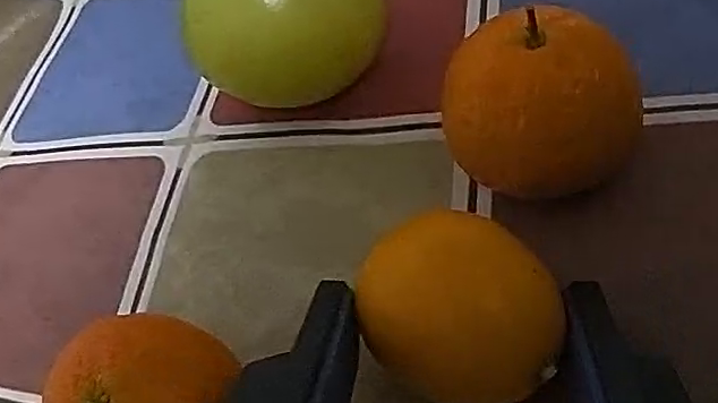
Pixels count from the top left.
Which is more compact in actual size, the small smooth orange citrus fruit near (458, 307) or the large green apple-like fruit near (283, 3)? the small smooth orange citrus fruit
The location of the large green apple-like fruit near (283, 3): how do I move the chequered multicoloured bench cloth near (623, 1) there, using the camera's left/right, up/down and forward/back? 3.3 inches left, 0.3 inches down and 1.4 inches back
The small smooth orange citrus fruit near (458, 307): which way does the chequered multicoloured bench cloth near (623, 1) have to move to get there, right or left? left
